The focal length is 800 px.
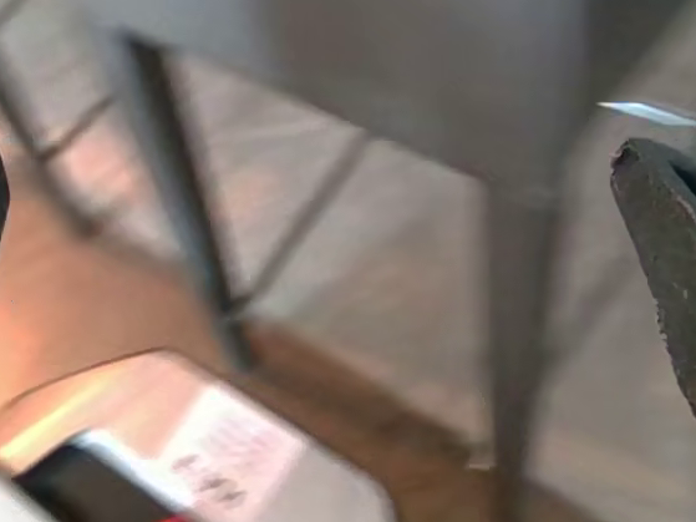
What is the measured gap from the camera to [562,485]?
2.727ft

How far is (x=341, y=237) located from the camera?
102.9 cm

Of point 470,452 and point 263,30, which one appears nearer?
point 263,30

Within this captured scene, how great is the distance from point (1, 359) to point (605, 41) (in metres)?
0.882

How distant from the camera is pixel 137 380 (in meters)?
0.711

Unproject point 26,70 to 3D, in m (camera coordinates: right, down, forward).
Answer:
(-0.557, -0.329, 1.311)

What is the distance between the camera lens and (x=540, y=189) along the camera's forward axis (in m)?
0.385

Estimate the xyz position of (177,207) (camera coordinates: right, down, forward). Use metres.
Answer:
(-0.155, -0.049, 0.711)

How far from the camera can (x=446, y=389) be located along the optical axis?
0.902m

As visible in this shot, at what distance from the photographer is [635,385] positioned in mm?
877

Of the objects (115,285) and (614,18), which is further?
(115,285)

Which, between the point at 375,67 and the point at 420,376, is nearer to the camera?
the point at 375,67

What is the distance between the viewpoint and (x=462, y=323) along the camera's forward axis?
0.944 meters

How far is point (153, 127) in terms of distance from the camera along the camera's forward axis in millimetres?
626

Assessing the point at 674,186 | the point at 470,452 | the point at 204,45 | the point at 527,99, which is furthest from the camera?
the point at 470,452

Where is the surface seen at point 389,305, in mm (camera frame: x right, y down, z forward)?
(45, 51, 966)

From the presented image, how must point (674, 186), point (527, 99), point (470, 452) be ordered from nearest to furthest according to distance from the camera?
1. point (674, 186)
2. point (527, 99)
3. point (470, 452)

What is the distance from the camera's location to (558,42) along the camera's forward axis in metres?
0.318

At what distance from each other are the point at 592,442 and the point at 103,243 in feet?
2.147

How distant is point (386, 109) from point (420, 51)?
0.177 ft

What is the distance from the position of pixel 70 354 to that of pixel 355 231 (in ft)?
1.292

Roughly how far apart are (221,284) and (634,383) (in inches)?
17.35

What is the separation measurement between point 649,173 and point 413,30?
9.44 inches
